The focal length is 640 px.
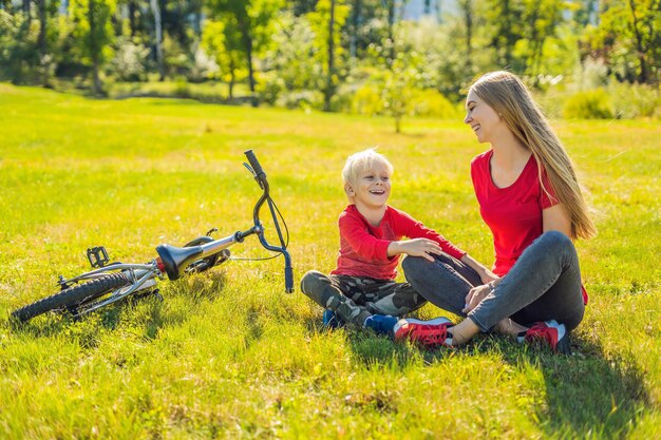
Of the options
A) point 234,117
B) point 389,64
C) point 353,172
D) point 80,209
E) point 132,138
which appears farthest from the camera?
point 389,64

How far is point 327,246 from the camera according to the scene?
728cm

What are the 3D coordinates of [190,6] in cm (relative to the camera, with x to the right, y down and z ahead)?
(-1388, -2116, 6347)

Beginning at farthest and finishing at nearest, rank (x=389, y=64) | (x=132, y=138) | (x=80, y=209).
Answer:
(x=389, y=64) > (x=132, y=138) > (x=80, y=209)

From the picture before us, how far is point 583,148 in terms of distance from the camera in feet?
56.7

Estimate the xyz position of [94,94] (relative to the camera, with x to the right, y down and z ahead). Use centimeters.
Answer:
(-1685, -897, 4569)

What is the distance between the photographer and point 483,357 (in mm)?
3807

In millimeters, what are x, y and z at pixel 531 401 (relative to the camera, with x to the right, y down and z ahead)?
(1040, 939, 3309)

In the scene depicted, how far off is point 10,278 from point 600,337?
504 centimetres

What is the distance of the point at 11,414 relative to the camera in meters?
3.23

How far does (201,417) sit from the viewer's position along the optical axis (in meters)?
3.18

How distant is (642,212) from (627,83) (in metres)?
21.6

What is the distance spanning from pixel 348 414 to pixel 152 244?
4.64 meters

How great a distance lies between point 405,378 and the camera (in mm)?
3479

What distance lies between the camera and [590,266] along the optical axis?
20.3 feet

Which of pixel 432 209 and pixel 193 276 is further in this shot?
pixel 432 209

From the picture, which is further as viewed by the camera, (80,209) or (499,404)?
(80,209)

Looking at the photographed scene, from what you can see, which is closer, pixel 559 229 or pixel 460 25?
pixel 559 229

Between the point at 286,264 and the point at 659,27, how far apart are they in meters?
10.1

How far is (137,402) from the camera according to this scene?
3336 millimetres

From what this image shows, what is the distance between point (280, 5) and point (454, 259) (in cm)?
4788

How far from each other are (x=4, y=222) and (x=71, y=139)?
10.9 meters

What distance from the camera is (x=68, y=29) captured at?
4341cm
